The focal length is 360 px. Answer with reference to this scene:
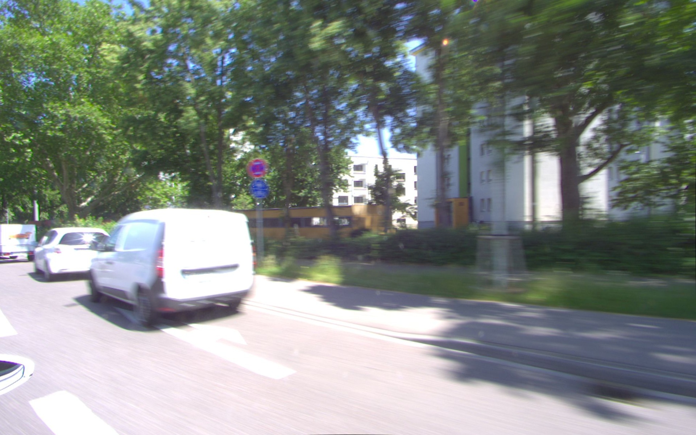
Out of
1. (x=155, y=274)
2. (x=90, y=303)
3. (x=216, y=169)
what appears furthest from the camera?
(x=216, y=169)

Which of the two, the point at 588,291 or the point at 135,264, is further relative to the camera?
the point at 588,291

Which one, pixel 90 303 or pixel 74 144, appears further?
pixel 74 144

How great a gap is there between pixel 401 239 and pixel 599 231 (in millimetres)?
5532

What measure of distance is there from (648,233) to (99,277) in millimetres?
12691

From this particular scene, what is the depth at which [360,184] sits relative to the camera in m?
69.9

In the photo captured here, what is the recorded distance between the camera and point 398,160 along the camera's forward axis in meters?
68.4

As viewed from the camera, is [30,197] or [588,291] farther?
[30,197]

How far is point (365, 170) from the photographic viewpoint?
67.2 metres

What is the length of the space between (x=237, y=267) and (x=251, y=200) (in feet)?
143

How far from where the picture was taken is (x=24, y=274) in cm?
1151

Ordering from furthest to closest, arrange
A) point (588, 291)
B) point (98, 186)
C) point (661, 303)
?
point (98, 186), point (588, 291), point (661, 303)

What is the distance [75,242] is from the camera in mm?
10660

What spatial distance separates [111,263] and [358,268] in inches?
199

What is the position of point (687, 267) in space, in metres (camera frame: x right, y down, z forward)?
(7.94, 0.98, 8.33)

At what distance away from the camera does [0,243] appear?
16.1m

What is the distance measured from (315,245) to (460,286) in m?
7.60

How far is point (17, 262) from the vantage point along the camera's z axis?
51.0ft

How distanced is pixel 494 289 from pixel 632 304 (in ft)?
7.51

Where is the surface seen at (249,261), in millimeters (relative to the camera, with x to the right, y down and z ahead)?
(-1732, 634, 6217)

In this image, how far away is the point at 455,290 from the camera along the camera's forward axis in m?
7.18

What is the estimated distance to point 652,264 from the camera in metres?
8.77

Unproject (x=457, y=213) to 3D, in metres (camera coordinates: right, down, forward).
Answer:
(11.08, -1.01, 36.09)
